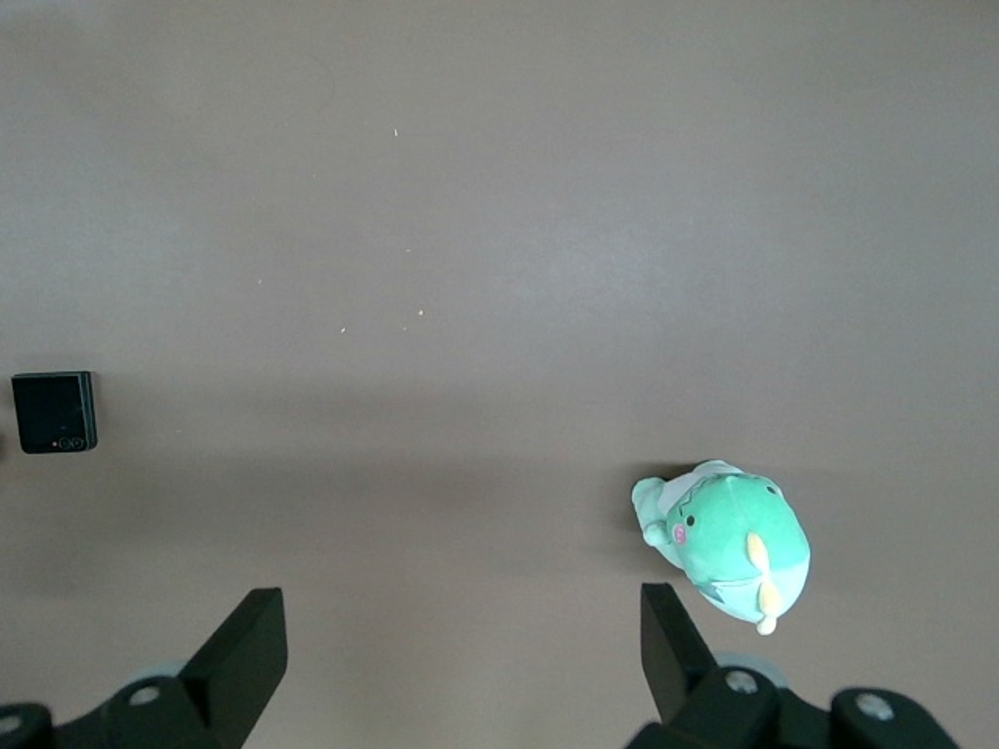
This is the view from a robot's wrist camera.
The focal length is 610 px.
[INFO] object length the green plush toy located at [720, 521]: 140 millimetres.
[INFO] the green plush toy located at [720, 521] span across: 98 millimetres.
